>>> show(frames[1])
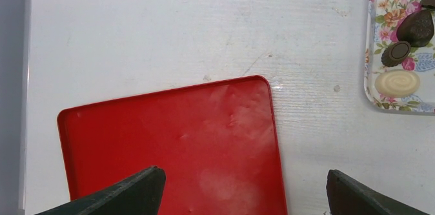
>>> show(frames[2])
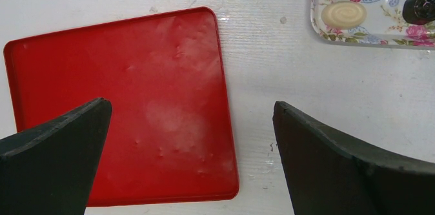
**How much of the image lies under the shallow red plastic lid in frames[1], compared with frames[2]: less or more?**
less

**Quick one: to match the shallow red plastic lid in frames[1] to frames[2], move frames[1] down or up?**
up

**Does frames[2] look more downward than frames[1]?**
yes

